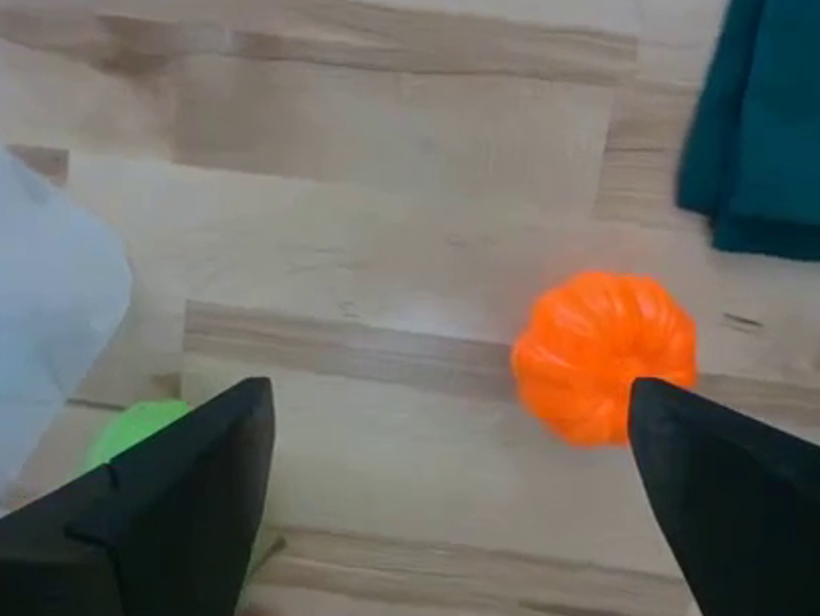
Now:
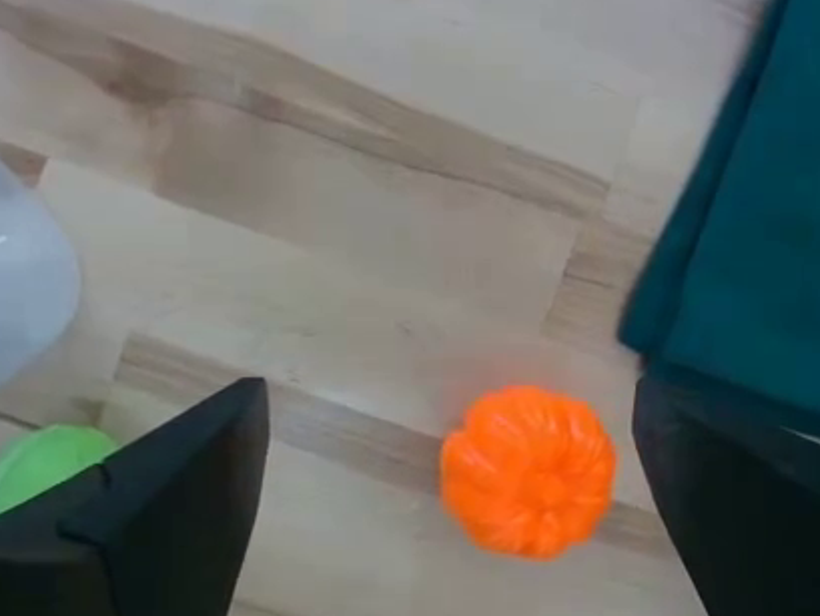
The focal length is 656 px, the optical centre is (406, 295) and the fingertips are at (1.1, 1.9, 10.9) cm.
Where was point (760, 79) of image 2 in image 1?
out of view
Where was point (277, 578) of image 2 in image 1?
[380, 509]
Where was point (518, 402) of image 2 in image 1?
[580, 292]
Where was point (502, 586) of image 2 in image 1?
[601, 478]
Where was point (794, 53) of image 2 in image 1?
out of view
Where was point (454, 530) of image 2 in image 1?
[539, 432]
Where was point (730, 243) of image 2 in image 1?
[785, 73]
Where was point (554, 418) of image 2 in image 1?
[620, 301]
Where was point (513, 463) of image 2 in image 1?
[586, 354]
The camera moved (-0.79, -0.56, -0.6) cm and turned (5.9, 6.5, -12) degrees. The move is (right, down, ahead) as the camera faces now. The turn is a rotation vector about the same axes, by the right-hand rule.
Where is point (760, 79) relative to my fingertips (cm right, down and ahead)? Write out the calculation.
Match in image 1: out of view, so can't triangulate
Estimated depth ≈ 20.9 cm
Right of the camera ≈ 11.4 cm
Down from the camera ≈ -7.0 cm
From the fingertips = (right, down, depth) - fingertips = (11.4, -7.0, 20.9) - (1.1, 1.9, 10.9) = (10.3, -8.9, 10.0) cm
Would closing now pinch that exact spot? no
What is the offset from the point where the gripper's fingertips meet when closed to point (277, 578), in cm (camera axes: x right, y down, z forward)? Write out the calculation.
Match in image 1: (380, 509)
Lens distortion: small
Corrected for the turn = (380, 509) rotated by (-5.9, -6.5, 12) degrees = (249, 571)
Disparity in x = 249 - 277 = -28 px
Pixels from centre = 249 - 406 = -157 px
Depth = (focal length · move right - pixels from centre · move ahead) / disparity = (656 · (-0.79) - (-157) · (-0.6)) / (-28) = (-518.24 - 94.2) / (-28) = -612.44 / (-28) = 21.9 cm
Right of the camera = (x - centre x) · depth / focal length = (277 - 406) · 21.9 / 656 = -4.3 cm
Down from the camera = (y - centre y) · depth / focal length = (578 - 295) · 21.9 / 656 = 9.4 cm
From the fingertips = (right, down, depth) - fingertips = (-4.3, 9.4, 21.9) - (1.1, 1.9, 10.9) = (-5.4, 7.5, 11.0) cm
Would closing now pinch that exact spot? no
